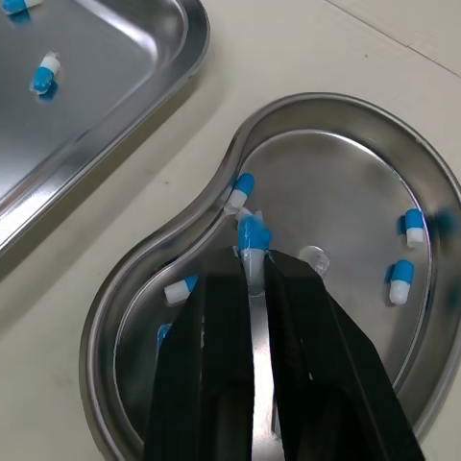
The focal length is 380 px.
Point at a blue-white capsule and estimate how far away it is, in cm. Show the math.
Location: (402, 269)
Opposite edges: (395, 304), (406, 260)
Apparent size = √((406 − 395)² + (304 − 260)²) = 45 px
Real size ≈ 2.0 cm
Distance = focal length × real size / apparent size = 380 × 2.0 / 45 = 16.9 cm
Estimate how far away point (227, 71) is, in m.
0.21
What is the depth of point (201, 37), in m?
0.18
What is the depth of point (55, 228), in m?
0.16
